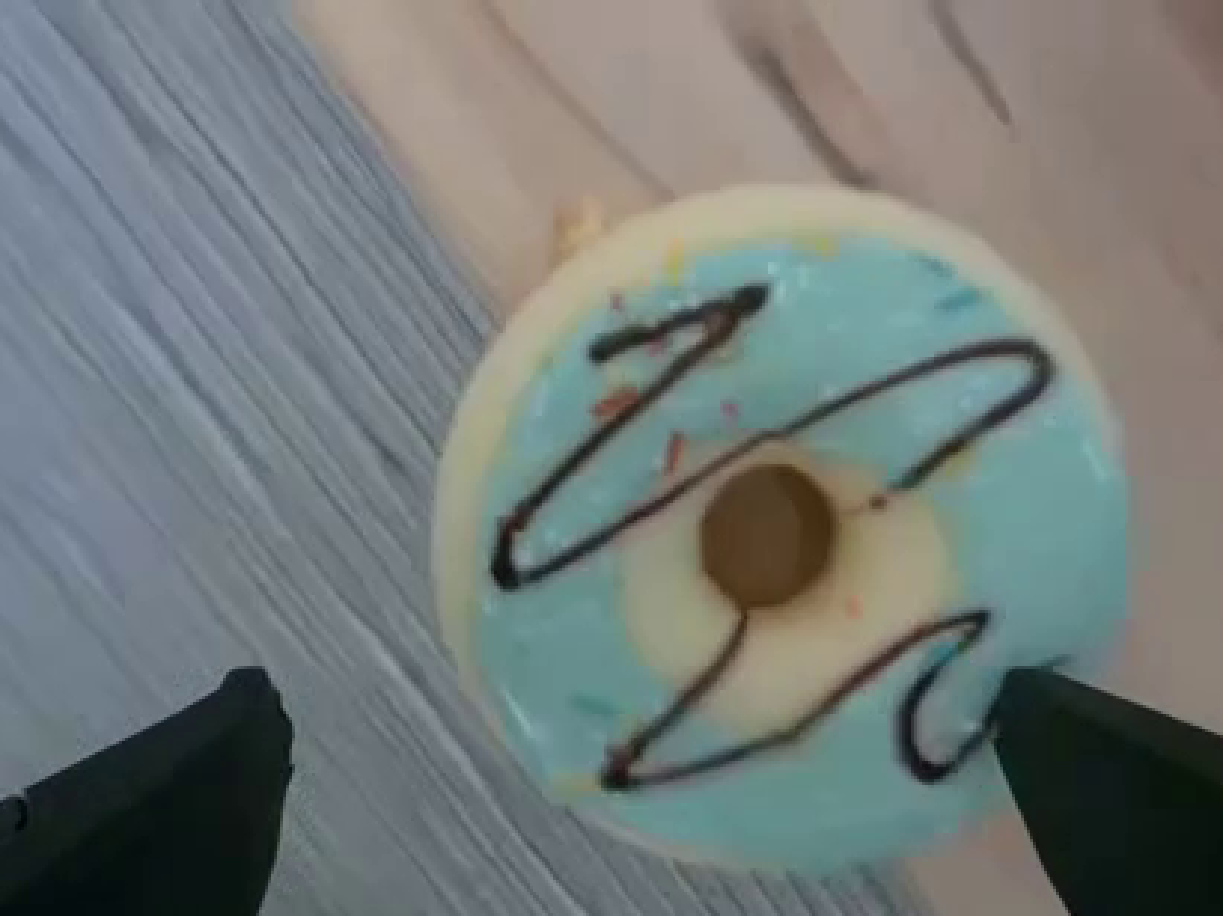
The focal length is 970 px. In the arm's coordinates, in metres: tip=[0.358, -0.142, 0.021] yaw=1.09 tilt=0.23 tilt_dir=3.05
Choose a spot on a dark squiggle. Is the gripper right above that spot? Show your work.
Dark squiggle: pixel (727, 310)
Spot straight below the gripper: (649, 700)
Gap right in the picture ~ 0.007 m
Gap up in the picture ~ 0.044 m
Picture right, in the arm's axes = (cos(yaw), sin(yaw)) = (cos(1.09), sin(1.09)) = (0.462, 0.887)
Picture up, in the arm's axes = (-sin(yaw), cos(yaw)) = (-0.887, 0.462)
Move = gap right * picture right + gap up * picture up = 0.007 * (0.462, 0.887) + 0.044 * (-0.887, 0.462) = (-0.036, 0.027) m
Goal = tip + move = (0.358, -0.142) + (-0.036, 0.027) = (0.322, -0.115) m
Length of the move = sqrt((-0.036)**2 + 0.027**2) = 0.045 m
Lined up (within 0.02 m)? 0.045 >= 0.02, so no
